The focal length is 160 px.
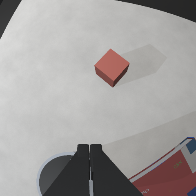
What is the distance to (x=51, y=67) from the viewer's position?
0.24 metres

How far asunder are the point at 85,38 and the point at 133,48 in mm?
80

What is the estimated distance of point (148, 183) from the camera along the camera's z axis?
18.3 centimetres

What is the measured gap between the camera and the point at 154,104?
0.23 meters

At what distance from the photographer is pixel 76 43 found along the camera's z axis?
25.1 cm

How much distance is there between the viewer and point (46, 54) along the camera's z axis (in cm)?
25.0

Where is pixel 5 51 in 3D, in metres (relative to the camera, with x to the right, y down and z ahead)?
(-0.174, -0.089, 0.258)

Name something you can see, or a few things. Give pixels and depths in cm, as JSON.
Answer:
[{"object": "cube", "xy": [111, 67], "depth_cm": 20.4}]

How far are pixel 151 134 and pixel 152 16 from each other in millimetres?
204

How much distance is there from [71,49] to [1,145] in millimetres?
200

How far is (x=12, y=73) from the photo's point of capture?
247mm

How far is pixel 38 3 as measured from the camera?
276mm

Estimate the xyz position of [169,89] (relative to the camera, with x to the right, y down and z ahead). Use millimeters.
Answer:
(110, -13, 228)

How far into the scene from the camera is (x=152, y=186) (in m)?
0.18

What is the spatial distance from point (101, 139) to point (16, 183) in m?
0.16
